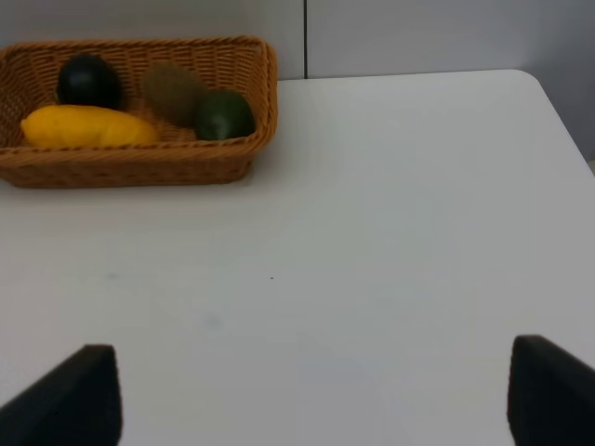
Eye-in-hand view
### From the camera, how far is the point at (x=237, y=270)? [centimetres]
44.4 centimetres

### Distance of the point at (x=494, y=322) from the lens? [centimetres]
40.2 centimetres

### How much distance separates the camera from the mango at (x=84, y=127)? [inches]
19.2 inches

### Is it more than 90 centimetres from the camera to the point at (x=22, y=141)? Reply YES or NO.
NO

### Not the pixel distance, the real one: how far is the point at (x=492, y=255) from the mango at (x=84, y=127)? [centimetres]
35.8 centimetres

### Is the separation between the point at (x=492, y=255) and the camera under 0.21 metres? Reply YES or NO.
NO

